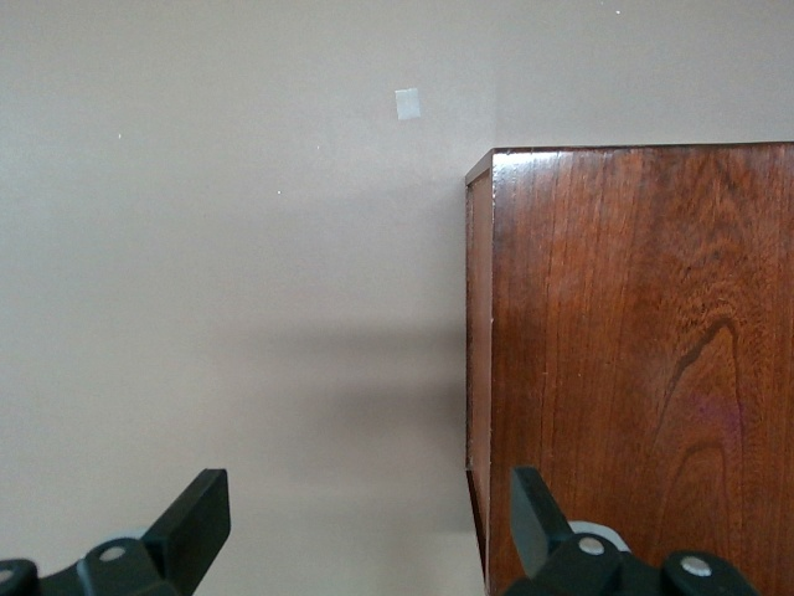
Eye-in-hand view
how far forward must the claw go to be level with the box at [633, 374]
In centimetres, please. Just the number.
16.6
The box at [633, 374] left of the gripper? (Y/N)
N.
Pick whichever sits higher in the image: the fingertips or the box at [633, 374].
The box at [633, 374].
